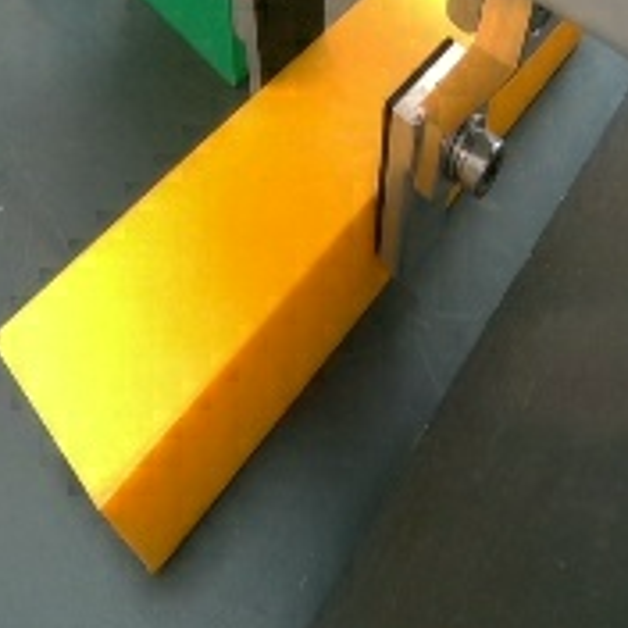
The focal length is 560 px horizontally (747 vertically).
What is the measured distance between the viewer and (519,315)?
0.139 metres

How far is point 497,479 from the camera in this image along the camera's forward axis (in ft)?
0.357

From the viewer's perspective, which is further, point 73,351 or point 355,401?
point 355,401

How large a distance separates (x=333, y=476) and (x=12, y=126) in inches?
5.26

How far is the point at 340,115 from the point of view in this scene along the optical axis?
128 mm

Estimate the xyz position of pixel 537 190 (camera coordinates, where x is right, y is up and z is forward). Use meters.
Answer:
(0.070, 0.029, 0.174)

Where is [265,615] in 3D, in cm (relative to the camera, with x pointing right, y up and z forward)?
(-1.1, -5.0, 12.5)

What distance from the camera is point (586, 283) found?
0.130 m

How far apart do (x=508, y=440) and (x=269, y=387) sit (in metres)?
0.051

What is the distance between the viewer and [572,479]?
0.098 m

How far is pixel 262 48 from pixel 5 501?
10.3 cm

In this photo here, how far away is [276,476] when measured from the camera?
137 millimetres

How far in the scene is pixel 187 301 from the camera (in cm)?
10.9

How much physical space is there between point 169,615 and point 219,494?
0.073ft

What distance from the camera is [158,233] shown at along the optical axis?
0.377ft

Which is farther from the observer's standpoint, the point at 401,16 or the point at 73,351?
the point at 401,16

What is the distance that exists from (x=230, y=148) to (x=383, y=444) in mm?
66

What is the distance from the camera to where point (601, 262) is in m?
0.133

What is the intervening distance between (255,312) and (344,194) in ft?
0.094

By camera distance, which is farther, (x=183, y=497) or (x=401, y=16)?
(x=401, y=16)

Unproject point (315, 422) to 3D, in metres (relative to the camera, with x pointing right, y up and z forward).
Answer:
(0.000, -0.021, 0.143)
